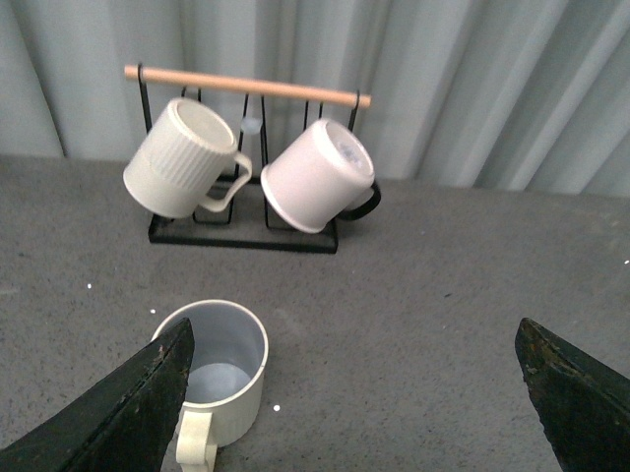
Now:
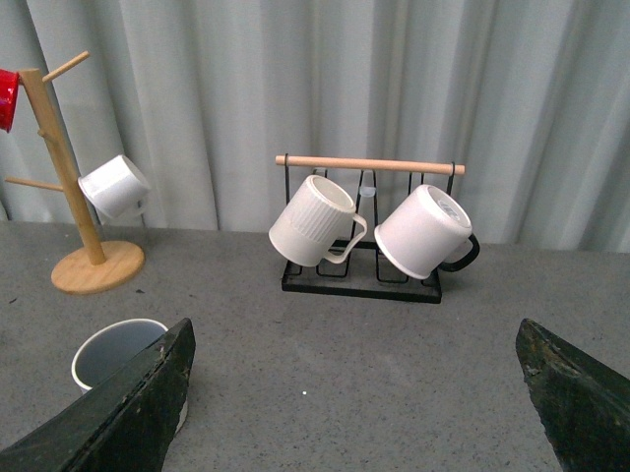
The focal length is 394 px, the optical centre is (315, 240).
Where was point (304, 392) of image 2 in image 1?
hidden
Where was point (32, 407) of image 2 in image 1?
out of view
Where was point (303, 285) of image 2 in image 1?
[176, 236]
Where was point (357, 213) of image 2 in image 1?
[240, 152]
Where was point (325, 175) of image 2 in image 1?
[198, 97]
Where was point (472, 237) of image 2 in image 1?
[374, 185]
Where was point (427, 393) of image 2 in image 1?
[317, 367]
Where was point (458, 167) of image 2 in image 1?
[363, 98]
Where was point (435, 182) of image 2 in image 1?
[336, 112]
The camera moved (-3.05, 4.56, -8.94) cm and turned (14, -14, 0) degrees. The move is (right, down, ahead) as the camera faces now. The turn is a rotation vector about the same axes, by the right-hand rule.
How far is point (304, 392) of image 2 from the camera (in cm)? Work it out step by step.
Same point in image 1: hidden, so can't triangulate
Estimated depth: about 41.6 cm
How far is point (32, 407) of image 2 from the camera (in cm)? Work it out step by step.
Same point in image 1: out of view, so can't triangulate
Estimated depth: about 40.0 cm
